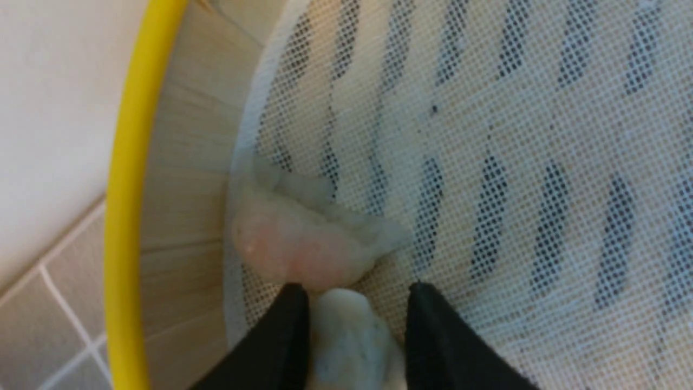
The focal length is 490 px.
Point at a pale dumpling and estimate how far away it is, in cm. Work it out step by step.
Location: (346, 347)
Edges: (311, 339), (395, 339)
Apparent size = 395 - 311 = 84 px
Real size ≈ 1.9 cm
Distance from the camera = focal length · real size / apparent size = 490 · 1.9 / 84 = 11.1 cm
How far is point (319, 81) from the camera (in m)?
0.119
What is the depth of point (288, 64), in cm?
12.0
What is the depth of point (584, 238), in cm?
11.1
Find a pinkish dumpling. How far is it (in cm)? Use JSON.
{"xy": [298, 244], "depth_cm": 11.4}
